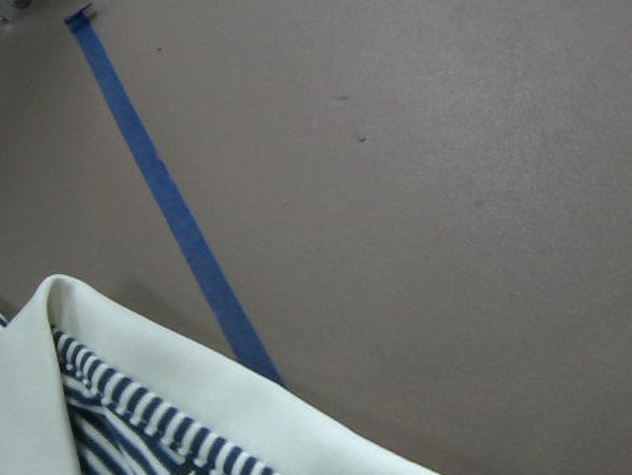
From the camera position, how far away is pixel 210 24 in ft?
0.89

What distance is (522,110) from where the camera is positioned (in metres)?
0.20

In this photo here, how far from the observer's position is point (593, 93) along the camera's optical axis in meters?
0.20

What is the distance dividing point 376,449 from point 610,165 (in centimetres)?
11.2

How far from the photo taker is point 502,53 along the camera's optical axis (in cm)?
21.4

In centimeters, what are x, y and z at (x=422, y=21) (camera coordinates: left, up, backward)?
(-4.2, 8.4, -23.2)

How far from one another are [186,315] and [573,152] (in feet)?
0.47

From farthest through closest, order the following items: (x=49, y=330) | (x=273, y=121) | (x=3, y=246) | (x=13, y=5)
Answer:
(x=13, y=5)
(x=3, y=246)
(x=273, y=121)
(x=49, y=330)

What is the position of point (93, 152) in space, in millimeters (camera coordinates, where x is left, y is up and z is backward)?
(96, 37, -267)

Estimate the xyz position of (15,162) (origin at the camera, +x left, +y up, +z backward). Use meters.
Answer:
(0.137, 0.034, -0.282)

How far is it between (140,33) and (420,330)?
0.641 ft

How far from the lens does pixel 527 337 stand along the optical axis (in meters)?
0.18

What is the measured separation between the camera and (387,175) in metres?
0.21

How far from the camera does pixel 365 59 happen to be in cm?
23.5

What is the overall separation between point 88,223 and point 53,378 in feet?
0.22

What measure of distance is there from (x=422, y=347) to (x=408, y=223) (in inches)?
1.64

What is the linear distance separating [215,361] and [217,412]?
1.6 centimetres

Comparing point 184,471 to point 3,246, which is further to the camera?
point 3,246

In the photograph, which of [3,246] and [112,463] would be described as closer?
[112,463]

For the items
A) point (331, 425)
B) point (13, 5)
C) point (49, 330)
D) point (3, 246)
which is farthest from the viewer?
point (13, 5)

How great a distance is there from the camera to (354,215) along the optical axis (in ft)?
0.69

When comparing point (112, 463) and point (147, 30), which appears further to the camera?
point (147, 30)

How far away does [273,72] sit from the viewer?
249 millimetres
